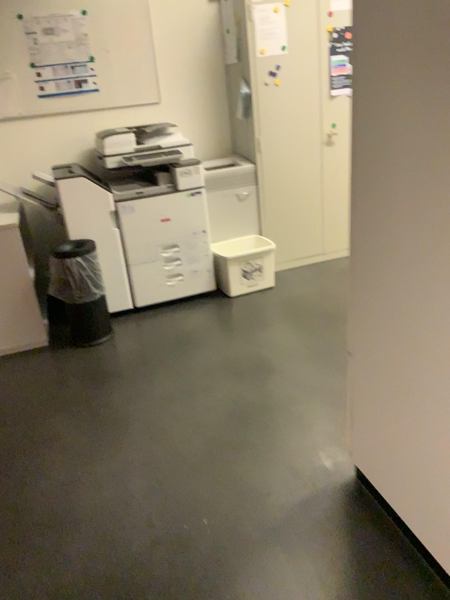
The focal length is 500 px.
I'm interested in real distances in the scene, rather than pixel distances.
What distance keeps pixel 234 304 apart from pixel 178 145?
3.67 ft

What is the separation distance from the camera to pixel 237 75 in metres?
3.57

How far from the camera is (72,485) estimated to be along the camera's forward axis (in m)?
1.96

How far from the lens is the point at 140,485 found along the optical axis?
1.92m

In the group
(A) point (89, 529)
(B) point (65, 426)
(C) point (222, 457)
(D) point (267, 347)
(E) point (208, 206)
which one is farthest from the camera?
(E) point (208, 206)

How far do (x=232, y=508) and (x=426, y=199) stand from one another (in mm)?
1244

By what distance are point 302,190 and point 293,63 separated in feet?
2.76

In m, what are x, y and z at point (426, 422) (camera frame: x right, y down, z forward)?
(0.54, 0.34, 1.32)

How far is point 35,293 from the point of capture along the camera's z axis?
10.4 ft

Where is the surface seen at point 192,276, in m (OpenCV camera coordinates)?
(-0.22, -0.11, 3.40)

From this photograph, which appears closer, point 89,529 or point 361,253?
point 361,253

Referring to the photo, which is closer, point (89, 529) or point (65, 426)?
point (89, 529)

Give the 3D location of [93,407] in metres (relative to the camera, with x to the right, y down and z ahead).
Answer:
(-0.63, 0.55, 2.42)

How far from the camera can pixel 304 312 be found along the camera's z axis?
3152 mm

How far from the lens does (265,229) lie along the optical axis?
364 centimetres

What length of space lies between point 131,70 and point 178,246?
1.29m

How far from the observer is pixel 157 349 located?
292cm

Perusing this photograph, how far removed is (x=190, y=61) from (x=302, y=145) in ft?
3.31

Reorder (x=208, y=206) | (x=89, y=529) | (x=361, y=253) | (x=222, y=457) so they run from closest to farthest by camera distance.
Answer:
1. (x=361, y=253)
2. (x=89, y=529)
3. (x=222, y=457)
4. (x=208, y=206)

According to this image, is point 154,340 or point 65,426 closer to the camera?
point 65,426

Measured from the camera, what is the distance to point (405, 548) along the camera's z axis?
1552 millimetres

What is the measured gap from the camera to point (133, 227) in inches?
124

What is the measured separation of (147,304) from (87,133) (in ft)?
4.22
